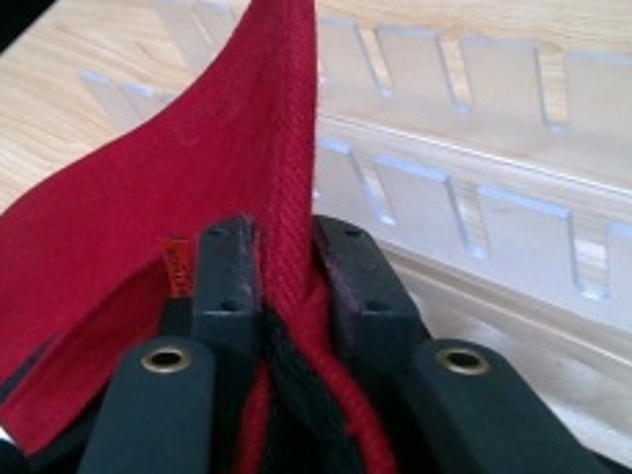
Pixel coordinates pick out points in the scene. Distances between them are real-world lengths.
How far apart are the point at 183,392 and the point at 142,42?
0.426 m

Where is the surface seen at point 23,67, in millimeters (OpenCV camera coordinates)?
(-248, -145, 475)

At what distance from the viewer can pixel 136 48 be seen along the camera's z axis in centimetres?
43.7

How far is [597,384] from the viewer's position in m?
0.219

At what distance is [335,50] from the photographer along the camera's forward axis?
0.948 feet

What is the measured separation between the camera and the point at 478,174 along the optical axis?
282mm

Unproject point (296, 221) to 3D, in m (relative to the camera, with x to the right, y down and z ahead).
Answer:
(-0.004, -0.002, 0.098)

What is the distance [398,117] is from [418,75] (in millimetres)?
36

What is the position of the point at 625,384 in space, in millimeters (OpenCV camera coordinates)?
(103, 50, 217)

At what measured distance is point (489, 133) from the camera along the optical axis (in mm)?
280

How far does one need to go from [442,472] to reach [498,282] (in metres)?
0.184

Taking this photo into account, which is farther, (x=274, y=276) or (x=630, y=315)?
(x=630, y=315)

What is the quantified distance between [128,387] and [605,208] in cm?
23.5

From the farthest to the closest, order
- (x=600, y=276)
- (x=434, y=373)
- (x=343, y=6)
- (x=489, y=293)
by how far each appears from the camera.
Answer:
1. (x=343, y=6)
2. (x=489, y=293)
3. (x=600, y=276)
4. (x=434, y=373)

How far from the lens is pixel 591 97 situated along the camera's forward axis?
230 mm

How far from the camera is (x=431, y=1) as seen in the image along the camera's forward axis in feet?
1.200

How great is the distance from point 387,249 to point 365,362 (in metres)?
0.193

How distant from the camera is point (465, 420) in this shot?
0.065 metres

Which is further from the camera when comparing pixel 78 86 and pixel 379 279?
pixel 78 86

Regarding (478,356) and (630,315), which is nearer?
(478,356)

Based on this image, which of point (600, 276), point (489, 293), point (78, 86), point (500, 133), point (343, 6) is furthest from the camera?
point (78, 86)

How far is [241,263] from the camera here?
0.091 meters

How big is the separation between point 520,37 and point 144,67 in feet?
0.806
